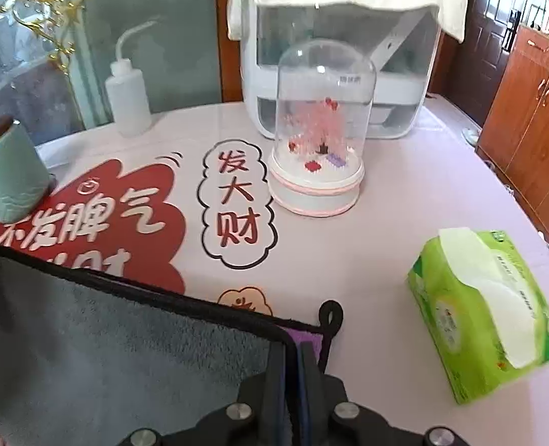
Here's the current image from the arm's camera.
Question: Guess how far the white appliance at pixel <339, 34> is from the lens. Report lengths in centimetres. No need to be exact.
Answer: Estimated at 33 cm.

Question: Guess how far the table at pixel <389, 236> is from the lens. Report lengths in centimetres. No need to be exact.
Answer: Estimated at 31 cm.

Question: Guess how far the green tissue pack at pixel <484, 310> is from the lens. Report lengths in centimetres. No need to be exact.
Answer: Estimated at 17 cm.

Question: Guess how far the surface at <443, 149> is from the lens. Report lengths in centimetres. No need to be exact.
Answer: Estimated at 45 cm.

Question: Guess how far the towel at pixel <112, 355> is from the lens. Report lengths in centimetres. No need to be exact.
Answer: Estimated at 15 cm.

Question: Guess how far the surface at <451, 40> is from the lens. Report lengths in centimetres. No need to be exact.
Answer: Estimated at 221 cm.

